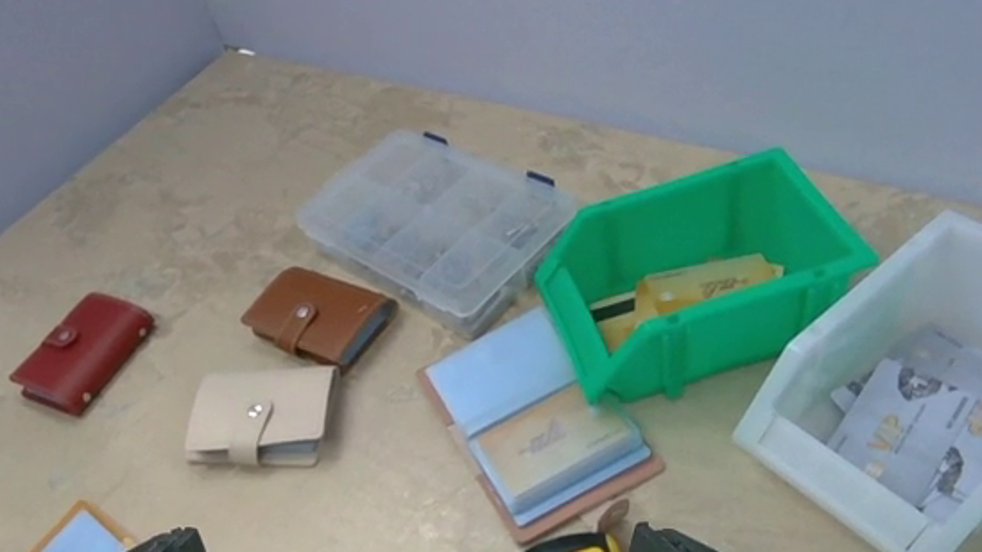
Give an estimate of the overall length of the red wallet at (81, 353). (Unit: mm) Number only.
111

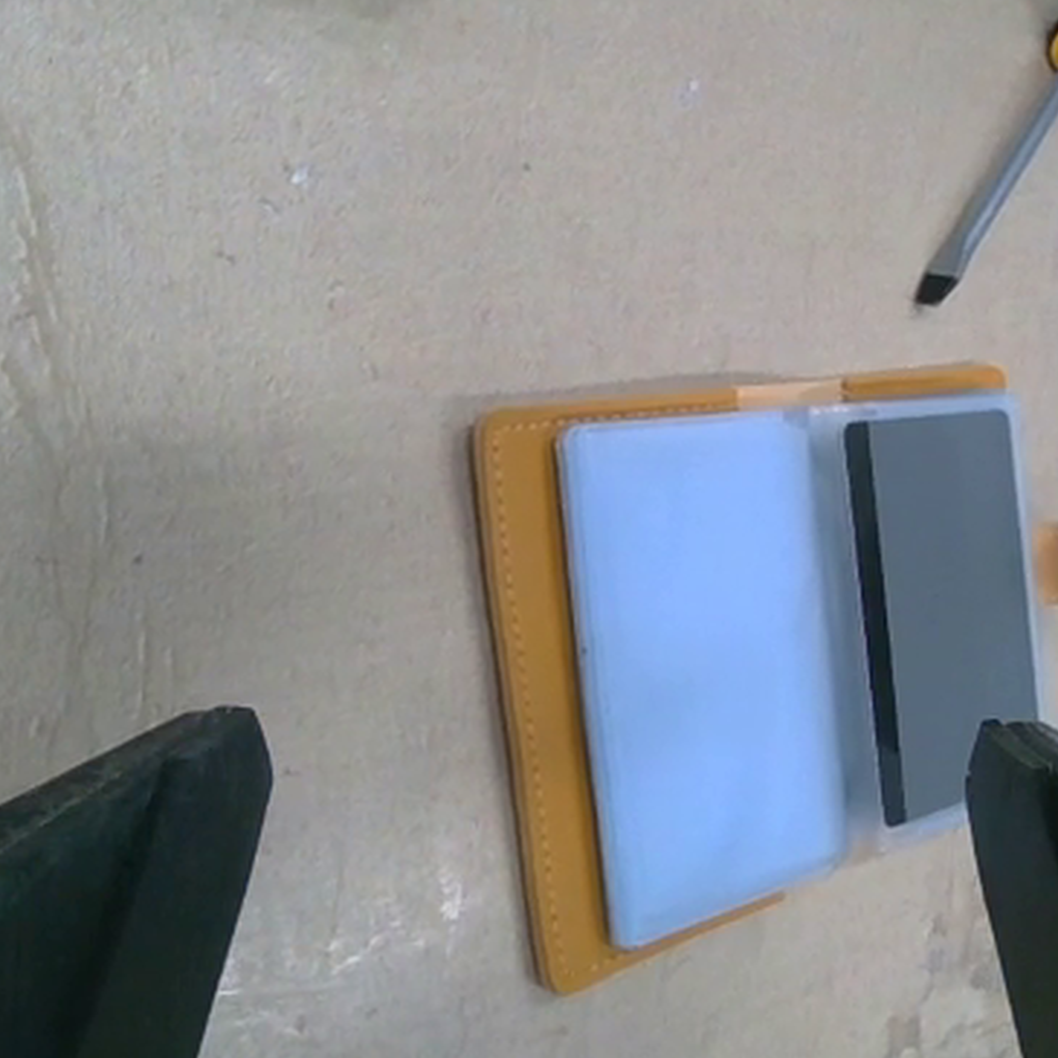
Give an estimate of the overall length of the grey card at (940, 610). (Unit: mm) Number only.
84

